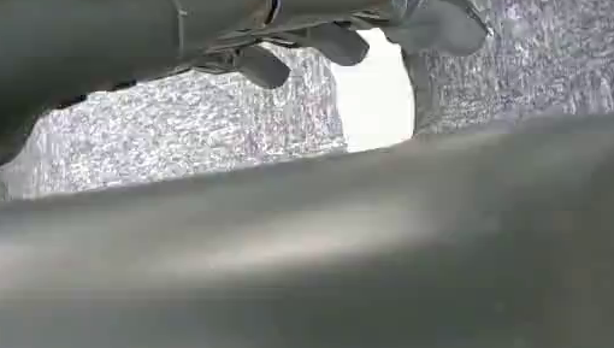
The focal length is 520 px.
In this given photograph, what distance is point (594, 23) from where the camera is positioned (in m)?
0.329

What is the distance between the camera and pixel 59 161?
75.8 centimetres

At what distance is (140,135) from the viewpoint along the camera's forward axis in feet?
2.101

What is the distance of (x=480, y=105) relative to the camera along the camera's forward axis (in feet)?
1.230

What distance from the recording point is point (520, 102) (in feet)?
1.168

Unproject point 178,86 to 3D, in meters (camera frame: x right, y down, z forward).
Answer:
(-0.147, -0.102, 0.608)

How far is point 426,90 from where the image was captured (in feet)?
1.330

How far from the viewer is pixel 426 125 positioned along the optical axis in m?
0.403

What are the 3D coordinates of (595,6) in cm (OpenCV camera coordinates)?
(19.2, -11.1, 32.9)

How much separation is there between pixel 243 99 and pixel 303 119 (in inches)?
3.42

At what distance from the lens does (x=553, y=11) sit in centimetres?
34.5

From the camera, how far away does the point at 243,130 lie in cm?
52.9

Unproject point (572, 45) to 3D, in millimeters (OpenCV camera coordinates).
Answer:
(180, -87, 336)
